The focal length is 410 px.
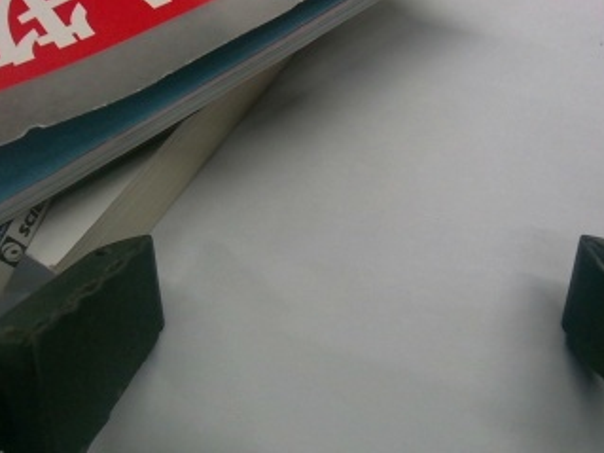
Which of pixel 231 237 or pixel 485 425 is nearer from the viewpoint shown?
pixel 485 425

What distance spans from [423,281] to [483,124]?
0.055m

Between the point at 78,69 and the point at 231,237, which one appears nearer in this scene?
the point at 78,69

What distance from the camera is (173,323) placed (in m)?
0.098

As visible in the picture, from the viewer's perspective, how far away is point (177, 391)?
0.091m

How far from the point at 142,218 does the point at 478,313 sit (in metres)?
0.085

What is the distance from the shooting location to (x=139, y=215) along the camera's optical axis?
4.08 inches

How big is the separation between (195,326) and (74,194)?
0.041 metres

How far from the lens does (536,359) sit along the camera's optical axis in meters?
0.089

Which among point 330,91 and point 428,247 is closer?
point 428,247

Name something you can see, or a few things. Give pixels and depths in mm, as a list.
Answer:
- thicker cream page block [180,160]: 109 mm

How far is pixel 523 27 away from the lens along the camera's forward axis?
0.453 ft

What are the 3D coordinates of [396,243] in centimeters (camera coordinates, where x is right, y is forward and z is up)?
(2.4, 10.4, -0.4)

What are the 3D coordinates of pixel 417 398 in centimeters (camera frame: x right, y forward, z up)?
(2.5, 8.7, -3.7)

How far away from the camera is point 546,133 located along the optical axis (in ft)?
0.386

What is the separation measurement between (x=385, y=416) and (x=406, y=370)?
11 millimetres

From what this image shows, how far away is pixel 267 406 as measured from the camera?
0.290 ft

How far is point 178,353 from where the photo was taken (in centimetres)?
9.4
